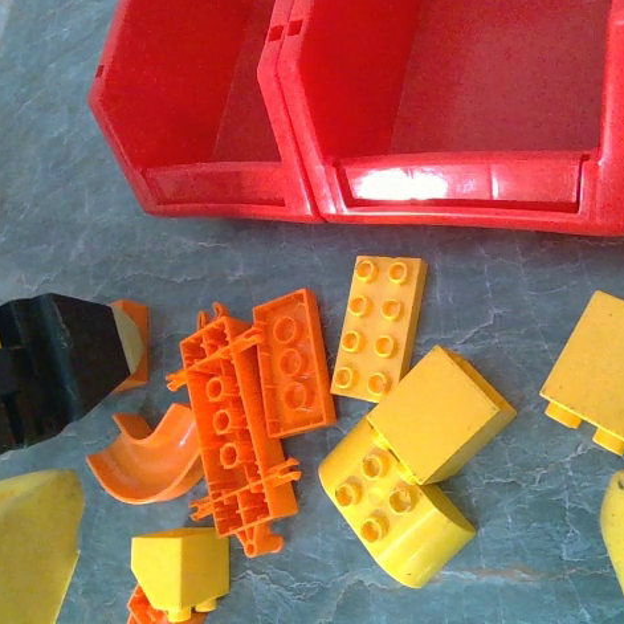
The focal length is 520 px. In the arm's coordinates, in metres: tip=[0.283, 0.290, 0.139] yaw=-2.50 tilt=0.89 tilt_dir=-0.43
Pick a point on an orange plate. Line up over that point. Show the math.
Orange plate: at (294, 359)
Spot straight below the gripper: (510, 477)
Gap right in the picture ≈ -0.091 m
Gap up in the picture ≈ 0.052 m
Picture right, in the arm's axes = (cos(yaw), sin(yaw)) = (cos(-2.50), sin(-2.50)) = (-0.801, -0.598)
Picture up, in the arm's axes = (-sin(yaw), cos(yaw)) = (0.598, -0.801)
Move = gap right × picture right + gap up × picture up = -0.091 × (-0.801, -0.598) + 0.052 × (0.598, -0.801) = (0.104, 0.013) m
Target = tip + move = (0.283, 0.290) + (0.104, 0.013) = (0.387, 0.303) m
Distance to move = √(0.104² + 0.013²) = 0.105 m
Already lined up (within 0.02 m)? 0.105 ≥ 0.02, so no
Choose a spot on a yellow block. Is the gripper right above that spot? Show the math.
Yellow block: at (440, 412)
Spot straight below the gripper: (510, 477)
Gap right in the picture ≈ -0.014 m
Gap up in the picture ≈ 0.022 m
Picture right, in the arm's axes = (cos(yaw), sin(yaw)) = (cos(-2.50), sin(-2.50)) = (-0.801, -0.598)
Picture up, in the arm's axes = (-sin(yaw), cos(yaw)) = (0.598, -0.801)
Move = gap right × picture right + gap up × picture up = -0.014 × (-0.801, -0.598) + 0.022 × (0.598, -0.801) = (0.024, -0.009) m
Target = tip + move = (0.283, 0.290) + (0.024, -0.009) = (0.307, 0.281) m
Distance to move = √(0.024² + (-0.009)²) = 0.026 m
Lined up (within 0.02 m)? 0.026 ≥ 0.02, so no
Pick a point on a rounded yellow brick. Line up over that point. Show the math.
Rounded yellow brick: at (396, 504)
Spot straight below the gripper: (510, 477)
Gap right in the picture ≈ -0.037 m
Gap up in the picture ≈ -0.010 m
Picture right, in the arm's axes = (cos(yaw), sin(yaw)) = (cos(-2.50), sin(-2.50)) = (-0.801, -0.598)
Picture up, in the arm's axes = (-sin(yaw), cos(yaw)) = (0.598, -0.801)
Move = gap right × picture right + gap up × picture up = -0.037 × (-0.801, -0.598) + (-0.010) × (0.598, -0.801) = (0.024, 0.030) m
Target = tip + move = (0.283, 0.290) + (0.024, 0.030) = (0.307, 0.320) m
Distance to move = √(0.024² + 0.030²) = 0.038 m
Already lined up (within 0.02 m)? 0.038 ≥ 0.02, so no
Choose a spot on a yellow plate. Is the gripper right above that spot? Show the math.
Yellow plate: at (379, 325)
Spot straight below the gripper: (510, 477)
Gap right in the picture ≈ -0.046 m
Gap up in the picture ≈ 0.062 m
Picture right, in the arm's axes = (cos(yaw), sin(yaw)) = (cos(-2.50), sin(-2.50)) = (-0.801, -0.598)
Picture up, in the arm's axes = (-sin(yaw), cos(yaw)) = (0.598, -0.801)
Move = gap right × picture right + gap up × picture up = -0.046 × (-0.801, -0.598) + 0.062 × (0.598, -0.801) = (0.074, -0.022) m
Target = tip + move = (0.283, 0.290) + (0.074, -0.022) = (0.357, 0.268) m
Distance to move = √(0.074² + (-0.022)²) = 0.077 m
Lined up (within 0.02 m)? 0.077 ≥ 0.02, so no
